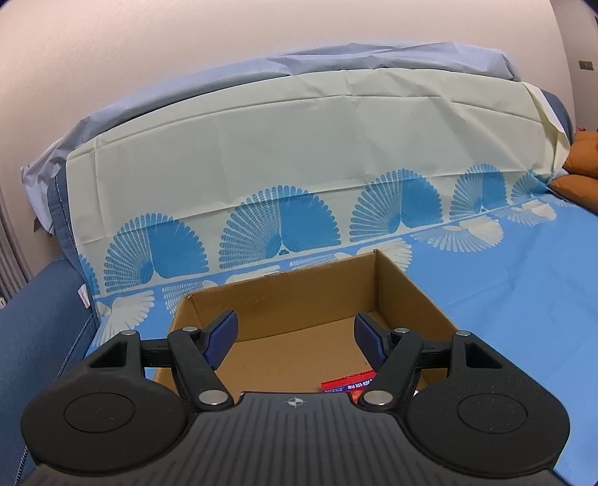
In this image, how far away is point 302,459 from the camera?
0.127 feet

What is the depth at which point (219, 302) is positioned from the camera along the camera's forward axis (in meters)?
0.367

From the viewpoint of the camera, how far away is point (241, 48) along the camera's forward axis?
60.3cm

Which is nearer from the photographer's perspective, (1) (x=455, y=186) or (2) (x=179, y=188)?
(2) (x=179, y=188)

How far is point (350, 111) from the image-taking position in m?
0.584

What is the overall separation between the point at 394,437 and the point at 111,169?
0.691 metres

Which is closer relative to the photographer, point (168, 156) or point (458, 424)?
point (458, 424)

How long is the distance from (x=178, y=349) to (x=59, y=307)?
0.566 m

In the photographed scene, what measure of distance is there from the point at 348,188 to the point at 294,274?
33.1 centimetres

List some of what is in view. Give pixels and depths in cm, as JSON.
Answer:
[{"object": "open cardboard box", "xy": [329, 284], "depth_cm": 37.9}, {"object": "blue bedsheet", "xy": [523, 284], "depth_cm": 39.0}, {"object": "red snack packet", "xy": [346, 384], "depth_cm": 27.2}, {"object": "cream fan-print cloth", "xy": [299, 150], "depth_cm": 58.6}]

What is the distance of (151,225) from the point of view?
56.0cm

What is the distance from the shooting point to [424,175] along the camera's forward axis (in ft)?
2.090

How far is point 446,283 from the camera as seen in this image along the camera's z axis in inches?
18.11

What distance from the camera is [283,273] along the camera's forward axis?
0.363 metres

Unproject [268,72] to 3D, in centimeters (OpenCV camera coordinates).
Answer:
(-6.3, -42.1, 56.2)

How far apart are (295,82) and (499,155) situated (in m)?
0.646

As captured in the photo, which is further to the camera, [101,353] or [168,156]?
[168,156]

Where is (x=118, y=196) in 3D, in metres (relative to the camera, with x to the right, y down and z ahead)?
(-0.403, -0.122, 0.535)
